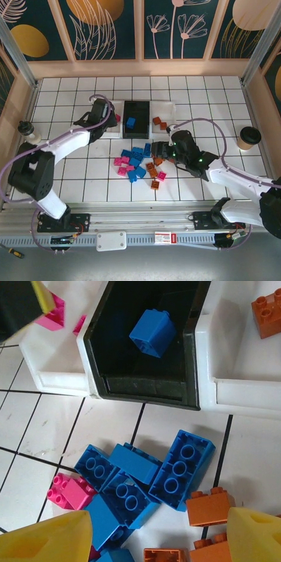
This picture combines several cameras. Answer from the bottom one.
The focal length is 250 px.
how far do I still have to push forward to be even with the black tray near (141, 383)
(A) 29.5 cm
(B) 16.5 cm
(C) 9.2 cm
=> (B) 16.5 cm
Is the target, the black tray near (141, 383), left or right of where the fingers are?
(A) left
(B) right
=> (A) left
